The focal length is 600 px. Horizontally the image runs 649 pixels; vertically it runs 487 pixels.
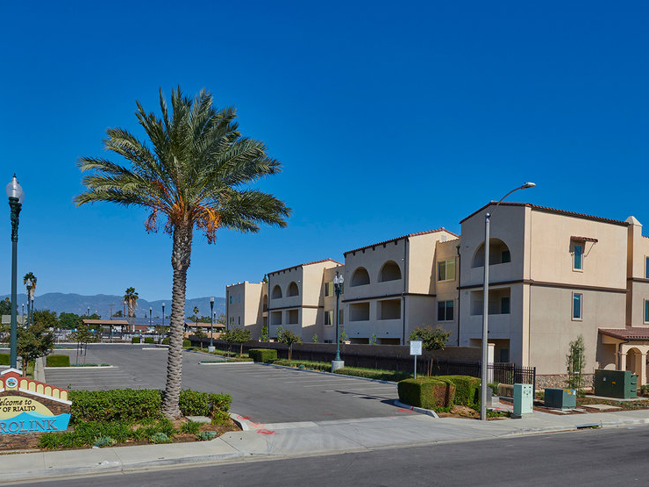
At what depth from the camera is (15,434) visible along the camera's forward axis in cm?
1494

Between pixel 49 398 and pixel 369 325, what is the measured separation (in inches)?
1399

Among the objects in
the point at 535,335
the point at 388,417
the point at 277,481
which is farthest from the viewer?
the point at 535,335

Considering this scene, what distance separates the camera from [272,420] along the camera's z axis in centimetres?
1999

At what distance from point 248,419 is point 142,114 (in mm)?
10313

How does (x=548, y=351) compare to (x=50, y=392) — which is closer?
(x=50, y=392)

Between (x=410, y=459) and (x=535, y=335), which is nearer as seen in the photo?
(x=410, y=459)

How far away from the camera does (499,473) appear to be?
13.3m

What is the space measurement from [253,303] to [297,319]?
45.3ft

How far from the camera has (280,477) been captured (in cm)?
1244

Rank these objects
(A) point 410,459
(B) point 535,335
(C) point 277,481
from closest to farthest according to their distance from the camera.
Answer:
(C) point 277,481 → (A) point 410,459 → (B) point 535,335

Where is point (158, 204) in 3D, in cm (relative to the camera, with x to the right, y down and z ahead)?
(-528, -125, 1900)

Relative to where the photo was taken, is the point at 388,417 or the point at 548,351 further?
the point at 548,351

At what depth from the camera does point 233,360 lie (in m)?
52.4

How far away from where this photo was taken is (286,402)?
2472cm

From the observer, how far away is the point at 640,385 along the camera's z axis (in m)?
35.6

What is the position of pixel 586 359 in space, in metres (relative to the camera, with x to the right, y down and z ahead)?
(15.07, 6.66, 35.20)

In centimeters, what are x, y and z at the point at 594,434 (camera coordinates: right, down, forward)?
(890, 632, 2023)

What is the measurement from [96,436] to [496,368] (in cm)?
2195

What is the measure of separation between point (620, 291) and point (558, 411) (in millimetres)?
15231

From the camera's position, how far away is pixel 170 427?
16108mm

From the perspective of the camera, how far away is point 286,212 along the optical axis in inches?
814

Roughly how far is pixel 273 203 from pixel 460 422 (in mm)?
9983
